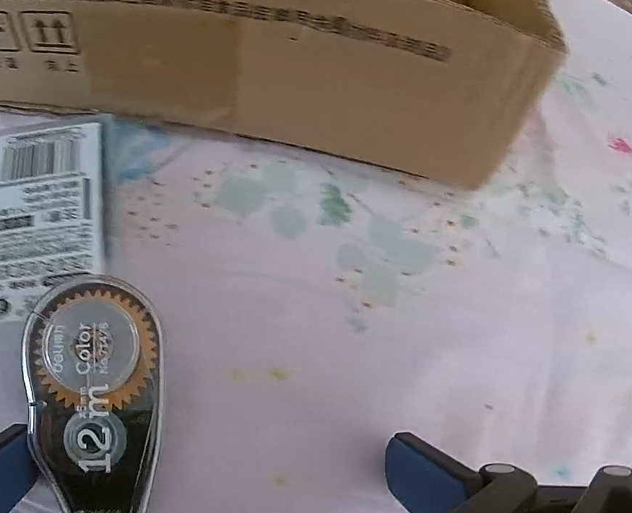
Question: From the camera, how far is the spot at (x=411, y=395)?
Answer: The depth at the spot at (x=411, y=395) is 6.5 inches.

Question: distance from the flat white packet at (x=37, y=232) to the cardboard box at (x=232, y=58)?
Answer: From the flat white packet at (x=37, y=232) to the cardboard box at (x=232, y=58) it is 3.3 inches.

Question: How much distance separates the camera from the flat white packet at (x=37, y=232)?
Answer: The distance from the camera to the flat white packet at (x=37, y=232) is 6.1 inches.

